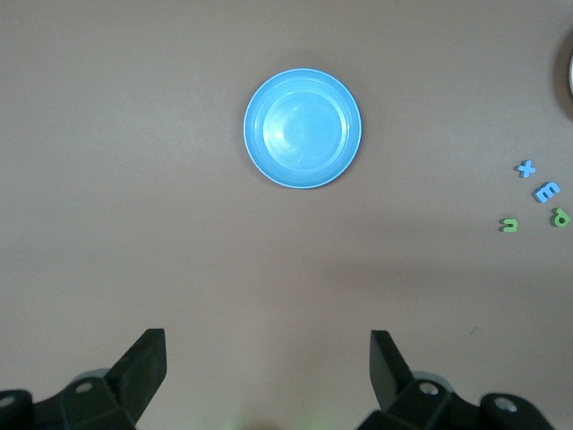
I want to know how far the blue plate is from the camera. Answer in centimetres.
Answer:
60.6 cm
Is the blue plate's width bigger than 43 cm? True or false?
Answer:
false
